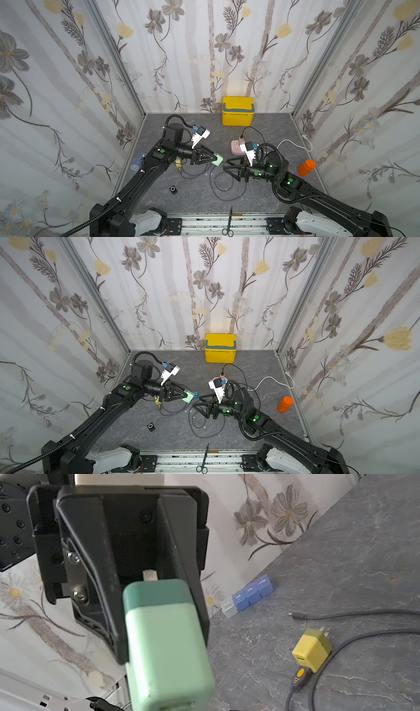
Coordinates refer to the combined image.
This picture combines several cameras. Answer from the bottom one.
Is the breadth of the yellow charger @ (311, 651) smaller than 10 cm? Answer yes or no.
Yes.
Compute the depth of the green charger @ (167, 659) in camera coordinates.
~10.2 cm.
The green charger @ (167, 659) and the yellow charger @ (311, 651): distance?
~36.6 cm.
